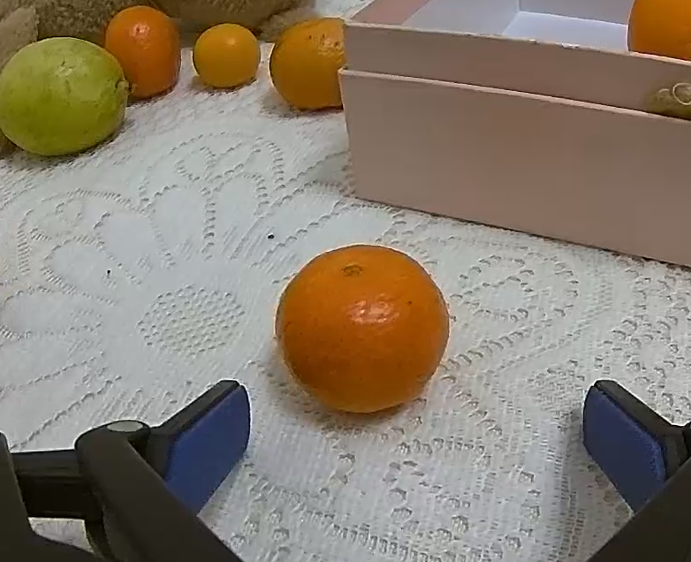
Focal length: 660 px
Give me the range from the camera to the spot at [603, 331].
17.6cm.
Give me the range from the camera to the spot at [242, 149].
28.0cm.
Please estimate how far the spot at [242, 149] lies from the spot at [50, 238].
9.1cm.
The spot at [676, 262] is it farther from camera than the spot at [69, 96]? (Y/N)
N.
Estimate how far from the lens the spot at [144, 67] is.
31.7cm.
